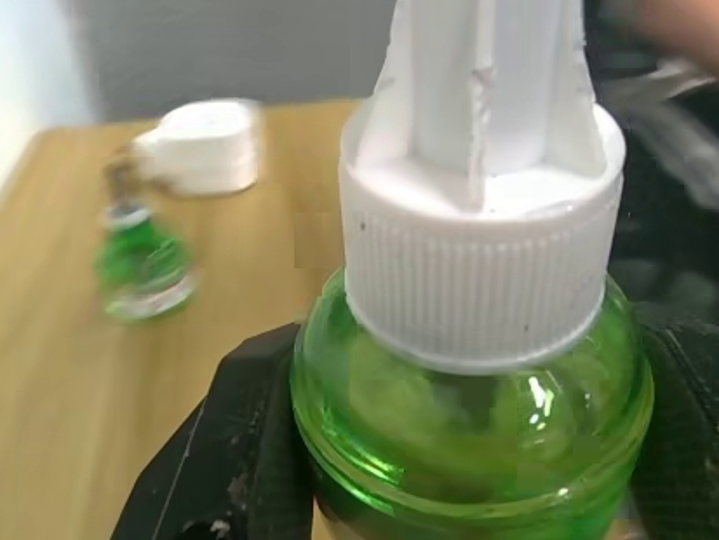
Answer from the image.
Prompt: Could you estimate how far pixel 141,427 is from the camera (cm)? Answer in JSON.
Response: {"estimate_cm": 29.6}

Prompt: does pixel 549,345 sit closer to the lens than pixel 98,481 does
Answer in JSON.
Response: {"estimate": true}

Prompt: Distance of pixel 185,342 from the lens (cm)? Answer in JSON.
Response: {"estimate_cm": 34.0}

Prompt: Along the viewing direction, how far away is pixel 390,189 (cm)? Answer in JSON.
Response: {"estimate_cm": 6.1}

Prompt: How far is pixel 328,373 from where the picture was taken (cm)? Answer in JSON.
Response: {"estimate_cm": 7.3}

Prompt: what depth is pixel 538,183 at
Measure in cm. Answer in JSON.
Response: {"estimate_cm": 6.0}

